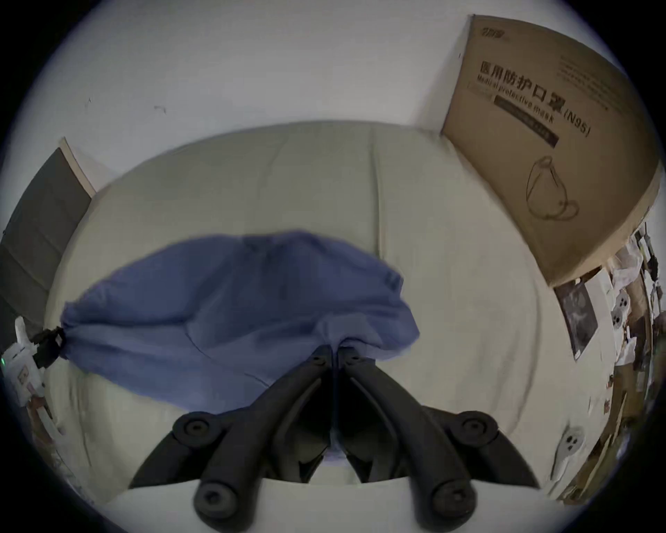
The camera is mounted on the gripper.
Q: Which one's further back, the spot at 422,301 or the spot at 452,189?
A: the spot at 452,189
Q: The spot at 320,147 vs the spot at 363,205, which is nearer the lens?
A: the spot at 363,205
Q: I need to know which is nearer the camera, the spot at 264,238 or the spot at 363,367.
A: the spot at 363,367
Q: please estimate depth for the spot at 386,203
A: 27.4 cm
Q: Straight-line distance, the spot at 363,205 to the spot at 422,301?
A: 15.4 cm
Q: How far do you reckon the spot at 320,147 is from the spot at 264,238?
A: 25.1 cm
